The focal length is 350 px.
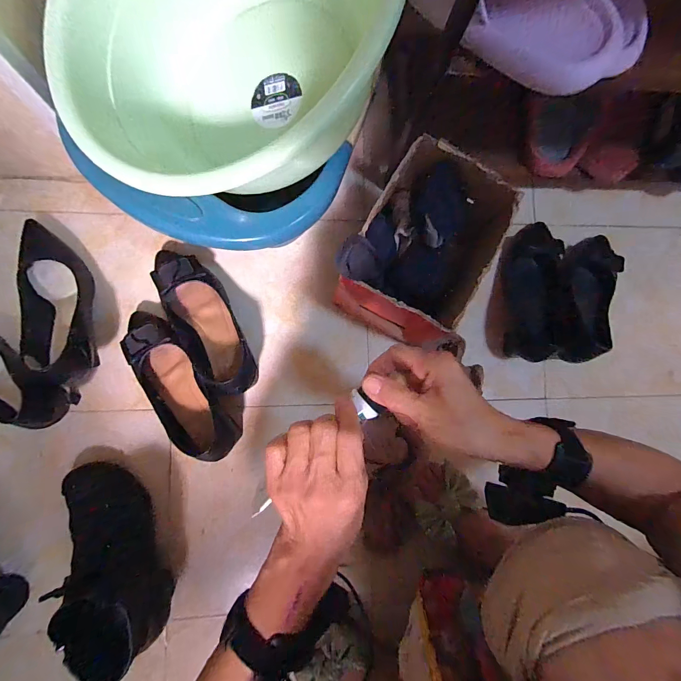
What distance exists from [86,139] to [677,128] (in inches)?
32.23

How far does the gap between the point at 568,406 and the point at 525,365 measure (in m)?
0.109

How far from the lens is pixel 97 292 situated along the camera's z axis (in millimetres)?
519

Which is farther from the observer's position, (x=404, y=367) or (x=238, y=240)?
(x=238, y=240)

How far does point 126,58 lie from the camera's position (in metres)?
0.396

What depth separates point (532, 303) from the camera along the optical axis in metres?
0.558

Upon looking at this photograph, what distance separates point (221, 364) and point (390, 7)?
0.417 meters

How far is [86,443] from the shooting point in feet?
1.687

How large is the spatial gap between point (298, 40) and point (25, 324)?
0.497m

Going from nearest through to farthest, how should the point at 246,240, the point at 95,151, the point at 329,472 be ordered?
the point at 329,472 → the point at 95,151 → the point at 246,240

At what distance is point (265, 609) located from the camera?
25.9cm

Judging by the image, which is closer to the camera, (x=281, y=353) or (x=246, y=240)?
(x=246, y=240)

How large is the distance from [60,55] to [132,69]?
2.69 inches

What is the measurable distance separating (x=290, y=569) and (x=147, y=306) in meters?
0.430

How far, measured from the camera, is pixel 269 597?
26.1cm

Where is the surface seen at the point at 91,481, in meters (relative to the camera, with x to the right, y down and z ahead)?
(-0.340, 0.192, 0.480)

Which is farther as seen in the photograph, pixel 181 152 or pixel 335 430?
pixel 181 152

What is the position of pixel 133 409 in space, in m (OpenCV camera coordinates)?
(-0.305, 0.103, 0.518)

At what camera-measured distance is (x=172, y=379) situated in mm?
508

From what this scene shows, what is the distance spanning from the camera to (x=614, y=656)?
17.3 cm

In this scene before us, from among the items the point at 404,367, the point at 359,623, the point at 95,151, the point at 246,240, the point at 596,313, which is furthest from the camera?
the point at 596,313

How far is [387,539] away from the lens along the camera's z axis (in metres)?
0.483

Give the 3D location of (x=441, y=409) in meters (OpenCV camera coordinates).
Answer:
(0.076, 0.052, 0.265)
